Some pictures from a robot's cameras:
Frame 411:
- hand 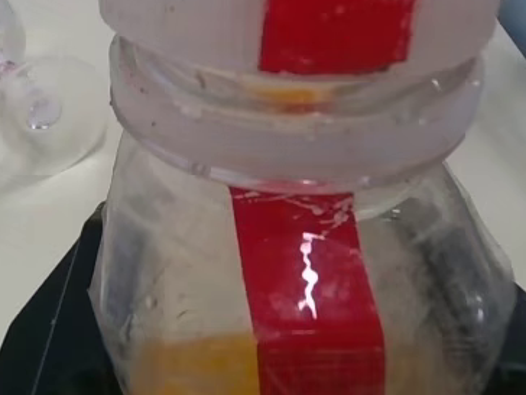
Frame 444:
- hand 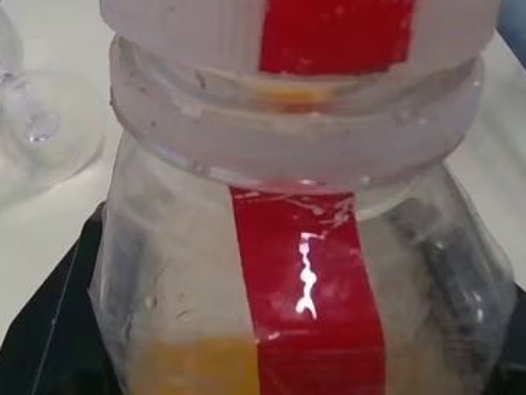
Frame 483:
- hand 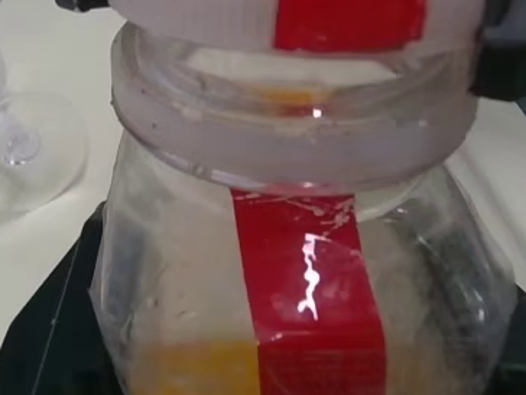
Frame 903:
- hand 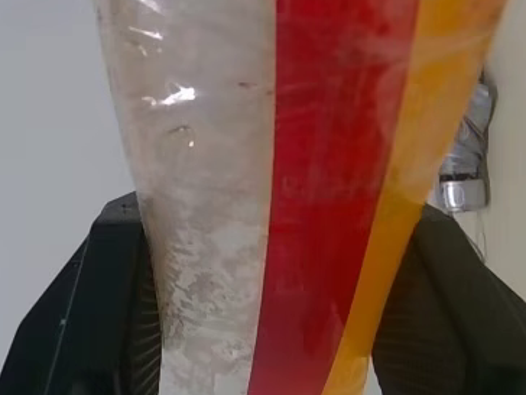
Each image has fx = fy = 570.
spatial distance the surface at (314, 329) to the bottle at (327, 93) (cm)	3.4
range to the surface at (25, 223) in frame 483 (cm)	29.1
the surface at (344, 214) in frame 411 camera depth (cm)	6.3
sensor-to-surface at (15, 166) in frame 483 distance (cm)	31.9
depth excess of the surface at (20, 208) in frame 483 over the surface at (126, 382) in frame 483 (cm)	23.6
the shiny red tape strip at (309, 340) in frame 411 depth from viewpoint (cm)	5.8
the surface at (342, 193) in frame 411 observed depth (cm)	6.2
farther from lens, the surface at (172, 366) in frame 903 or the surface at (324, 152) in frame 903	surface at (172, 366) in frame 903
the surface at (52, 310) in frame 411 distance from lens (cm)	6.5
